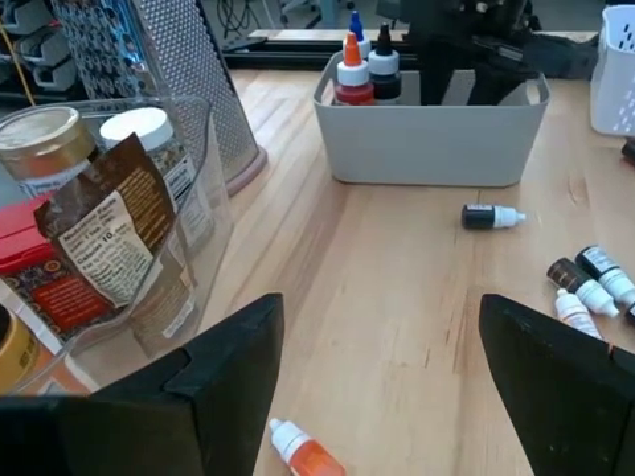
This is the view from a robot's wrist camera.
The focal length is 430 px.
Input: If a tool sweeps the red cap at x=17, y=249 leftward in the camera image, does the red cap at x=17, y=249 get closer to the orange-capped bottle at x=291, y=443?
Output: no
Input: If the orange-capped bottle at x=291, y=443 tows the red cap at x=17, y=249 behind it, which way is the pair heading in the image, right or left?
Output: right
